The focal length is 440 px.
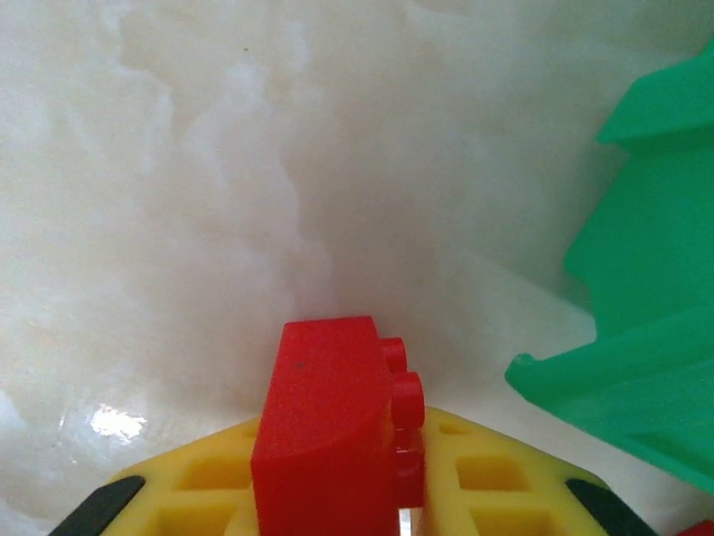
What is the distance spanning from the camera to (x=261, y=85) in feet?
0.290

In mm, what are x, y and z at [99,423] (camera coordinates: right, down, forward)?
(-57, 35, 99)

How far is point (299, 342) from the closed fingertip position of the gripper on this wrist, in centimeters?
2.5

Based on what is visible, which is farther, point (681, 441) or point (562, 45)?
point (562, 45)

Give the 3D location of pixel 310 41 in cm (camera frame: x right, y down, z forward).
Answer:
(-0.8, -4.6, 8.7)

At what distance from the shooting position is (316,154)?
3.60 inches

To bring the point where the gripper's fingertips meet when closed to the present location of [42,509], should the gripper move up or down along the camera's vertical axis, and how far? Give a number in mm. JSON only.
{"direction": "down", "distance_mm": 22}

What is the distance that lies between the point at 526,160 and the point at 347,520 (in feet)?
0.255

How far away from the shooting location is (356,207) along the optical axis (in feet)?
0.307

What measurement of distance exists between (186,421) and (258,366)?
0.070ft

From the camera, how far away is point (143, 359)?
97 millimetres

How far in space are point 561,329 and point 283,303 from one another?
64 mm

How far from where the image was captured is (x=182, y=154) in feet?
0.295

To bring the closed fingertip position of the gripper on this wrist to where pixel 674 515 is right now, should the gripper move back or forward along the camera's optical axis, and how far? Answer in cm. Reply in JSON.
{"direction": "forward", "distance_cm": 1.9}

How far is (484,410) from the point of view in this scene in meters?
0.104

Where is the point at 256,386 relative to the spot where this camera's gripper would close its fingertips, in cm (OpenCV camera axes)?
(-2.2, -0.8, 0.6)

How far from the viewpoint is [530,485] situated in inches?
2.46

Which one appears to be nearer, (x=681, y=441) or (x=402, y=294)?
(x=681, y=441)

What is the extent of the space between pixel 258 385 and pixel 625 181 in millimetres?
88

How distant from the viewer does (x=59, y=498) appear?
10.2 centimetres

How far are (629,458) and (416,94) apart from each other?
10.2 centimetres

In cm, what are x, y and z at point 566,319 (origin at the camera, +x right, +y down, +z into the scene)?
(5.0, 1.1, 10.1)

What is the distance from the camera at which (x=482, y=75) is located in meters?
0.090

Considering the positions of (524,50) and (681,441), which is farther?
(524,50)

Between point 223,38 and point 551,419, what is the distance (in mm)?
112
